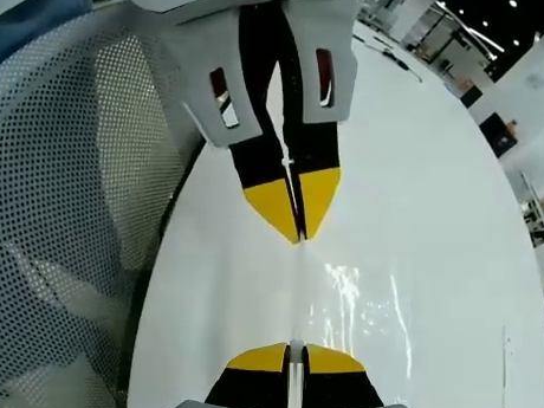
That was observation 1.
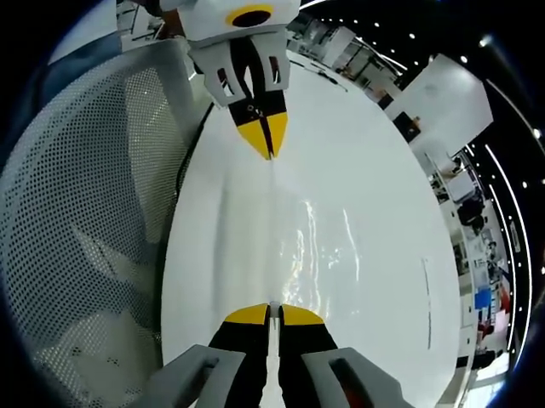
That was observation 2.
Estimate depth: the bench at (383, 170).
Approximately 18.2 inches.
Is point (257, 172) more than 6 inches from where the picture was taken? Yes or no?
yes
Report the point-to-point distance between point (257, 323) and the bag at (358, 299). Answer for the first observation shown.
Straight line: 4.2 inches.
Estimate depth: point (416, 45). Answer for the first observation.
That's 125.9 inches.
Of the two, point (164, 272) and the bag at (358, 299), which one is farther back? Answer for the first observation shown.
The bag at (358, 299) is deeper.
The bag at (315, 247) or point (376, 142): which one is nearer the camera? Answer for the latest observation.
The bag at (315, 247) is closer.
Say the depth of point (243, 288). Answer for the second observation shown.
7.0 inches.
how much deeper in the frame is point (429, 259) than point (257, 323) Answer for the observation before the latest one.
Looks like 4.2 inches.
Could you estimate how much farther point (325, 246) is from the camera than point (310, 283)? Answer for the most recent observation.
Around 1.4 inches deeper.
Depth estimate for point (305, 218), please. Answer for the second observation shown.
About 10.0 inches from the camera.
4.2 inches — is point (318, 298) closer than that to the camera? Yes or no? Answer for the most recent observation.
no
